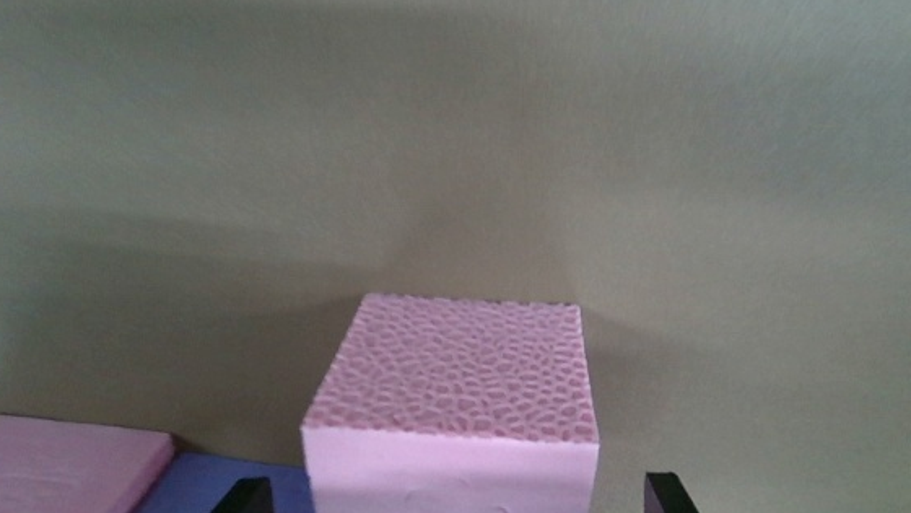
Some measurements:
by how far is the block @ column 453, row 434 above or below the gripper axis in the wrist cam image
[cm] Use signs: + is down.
-2.9
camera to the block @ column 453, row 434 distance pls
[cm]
12.5
